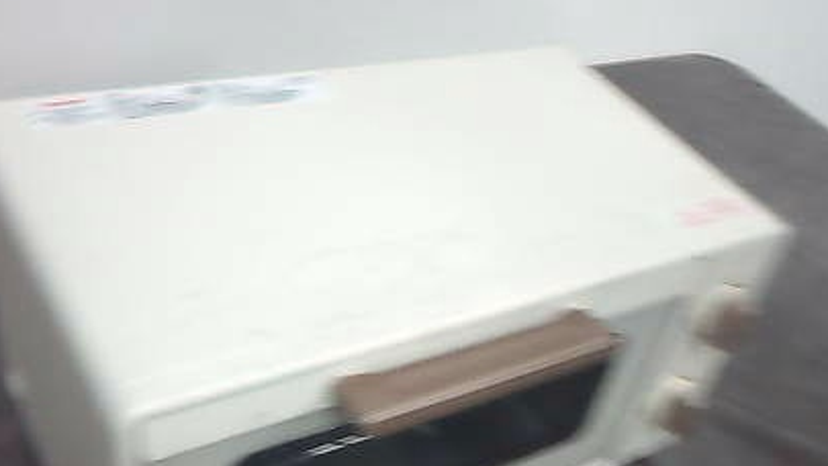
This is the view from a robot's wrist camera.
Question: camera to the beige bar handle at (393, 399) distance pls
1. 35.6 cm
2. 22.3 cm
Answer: 1. 35.6 cm

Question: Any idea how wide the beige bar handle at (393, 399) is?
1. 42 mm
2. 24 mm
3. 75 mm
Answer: 2. 24 mm

